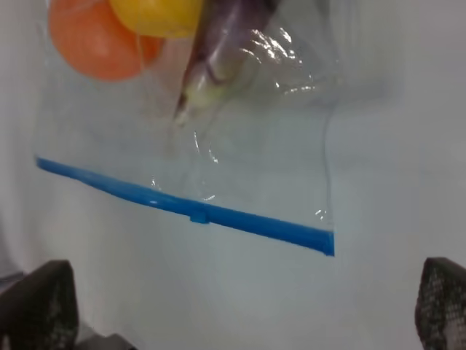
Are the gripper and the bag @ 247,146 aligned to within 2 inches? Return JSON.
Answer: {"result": true}
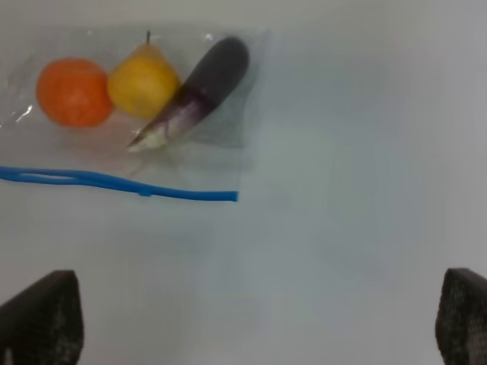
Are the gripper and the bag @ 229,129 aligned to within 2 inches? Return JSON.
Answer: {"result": false}
